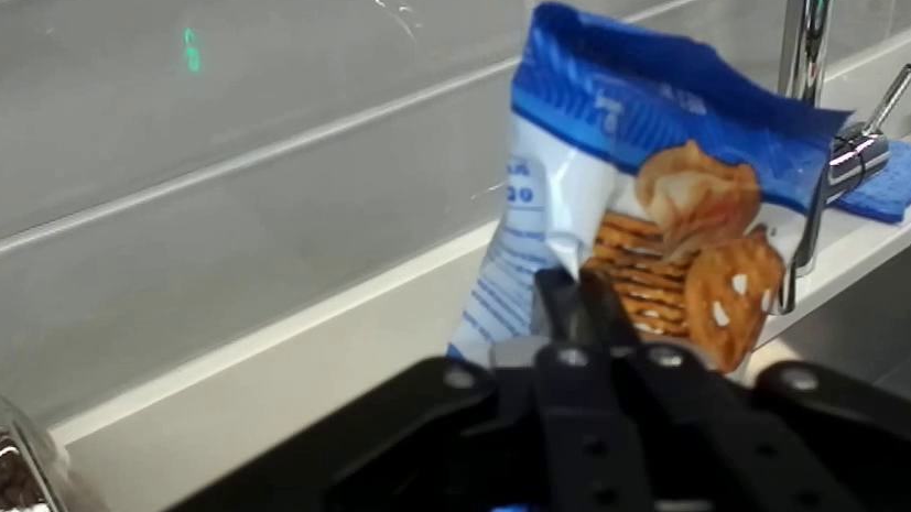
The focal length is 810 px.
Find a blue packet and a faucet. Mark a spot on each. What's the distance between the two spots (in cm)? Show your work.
Blue packet: pixel (668, 158), depth ≈ 16.7 cm
Faucet: pixel (800, 69), depth ≈ 58.7 cm
Gap in the image plane ≈ 25.1 cm
Depth gap = 58.7 − 16.7 = 42.0 cm
Distance = √(gap in the image plane² + depth gap²) = √(25.1² + 42.0²) = 48.9 cm
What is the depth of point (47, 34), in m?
0.351
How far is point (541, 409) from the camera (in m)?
0.108
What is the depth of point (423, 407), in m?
0.112
